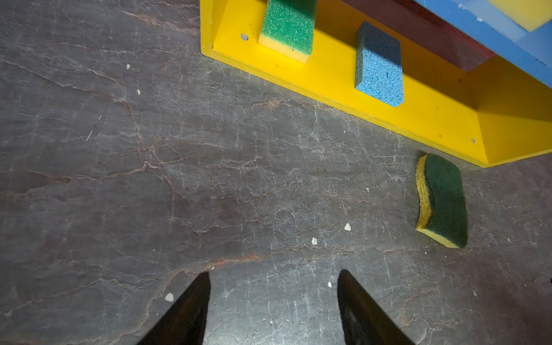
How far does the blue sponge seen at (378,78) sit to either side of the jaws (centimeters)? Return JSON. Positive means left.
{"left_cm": -15.5}
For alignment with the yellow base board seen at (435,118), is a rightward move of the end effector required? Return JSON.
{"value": true}
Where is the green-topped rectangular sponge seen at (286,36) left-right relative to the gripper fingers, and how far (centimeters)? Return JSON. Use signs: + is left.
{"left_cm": -1.9}
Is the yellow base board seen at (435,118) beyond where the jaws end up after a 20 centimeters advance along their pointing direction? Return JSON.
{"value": true}
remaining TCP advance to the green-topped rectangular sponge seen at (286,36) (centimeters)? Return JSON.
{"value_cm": 22.1}
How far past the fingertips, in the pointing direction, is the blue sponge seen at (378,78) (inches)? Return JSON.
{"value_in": 9.7}
